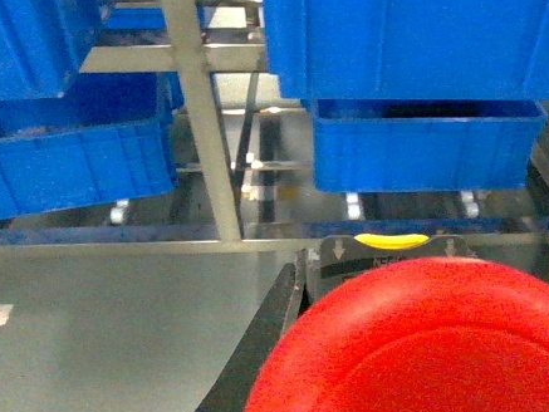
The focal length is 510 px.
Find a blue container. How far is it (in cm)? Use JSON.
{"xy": [373, 146], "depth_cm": 93.2}
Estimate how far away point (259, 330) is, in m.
0.081
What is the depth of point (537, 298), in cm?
6.6
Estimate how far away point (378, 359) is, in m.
0.062
